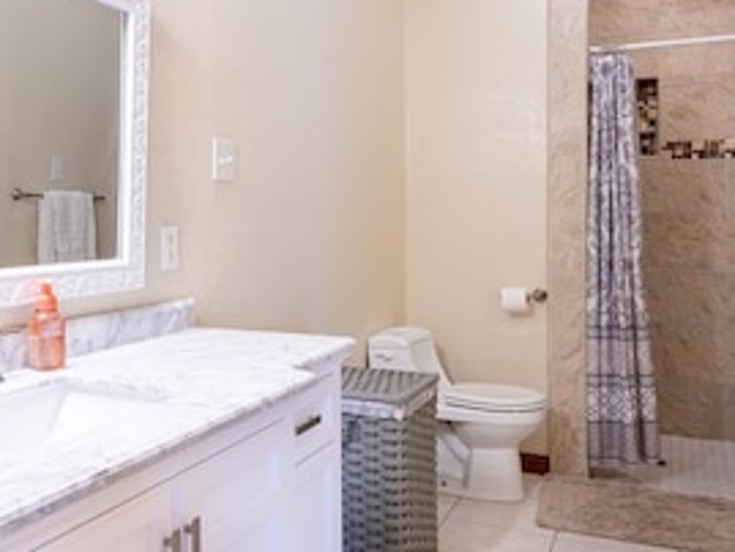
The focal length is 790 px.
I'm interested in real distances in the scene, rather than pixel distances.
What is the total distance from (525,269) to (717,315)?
4.10 ft

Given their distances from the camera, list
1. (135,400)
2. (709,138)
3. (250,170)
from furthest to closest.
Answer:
(709,138)
(250,170)
(135,400)

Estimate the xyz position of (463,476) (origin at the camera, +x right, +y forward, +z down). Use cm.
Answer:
(34, 326, 77)

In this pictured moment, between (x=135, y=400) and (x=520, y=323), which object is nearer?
(x=135, y=400)

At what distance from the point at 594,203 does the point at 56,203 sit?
8.16 feet

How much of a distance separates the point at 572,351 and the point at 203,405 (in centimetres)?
249

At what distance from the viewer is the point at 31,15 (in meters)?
1.47

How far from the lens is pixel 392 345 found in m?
3.17

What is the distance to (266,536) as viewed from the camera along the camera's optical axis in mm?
1398

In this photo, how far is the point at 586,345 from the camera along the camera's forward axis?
3474 mm

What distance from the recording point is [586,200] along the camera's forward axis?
11.3ft

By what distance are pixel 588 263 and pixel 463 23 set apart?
1.17m

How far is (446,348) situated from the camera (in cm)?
367

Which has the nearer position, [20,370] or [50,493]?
[50,493]

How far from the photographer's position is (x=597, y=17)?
13.6ft

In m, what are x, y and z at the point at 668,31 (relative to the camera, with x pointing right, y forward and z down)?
(1.45, 4.15, -1.23)

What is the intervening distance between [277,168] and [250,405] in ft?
4.42

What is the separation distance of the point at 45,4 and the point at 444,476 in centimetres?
244

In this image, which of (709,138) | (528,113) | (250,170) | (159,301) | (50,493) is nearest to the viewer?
(50,493)

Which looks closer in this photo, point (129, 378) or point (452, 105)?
point (129, 378)

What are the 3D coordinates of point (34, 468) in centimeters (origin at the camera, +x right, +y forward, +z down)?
(-39, 88, 22)

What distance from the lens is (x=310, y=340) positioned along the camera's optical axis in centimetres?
184

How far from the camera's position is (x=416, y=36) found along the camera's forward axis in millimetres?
3626
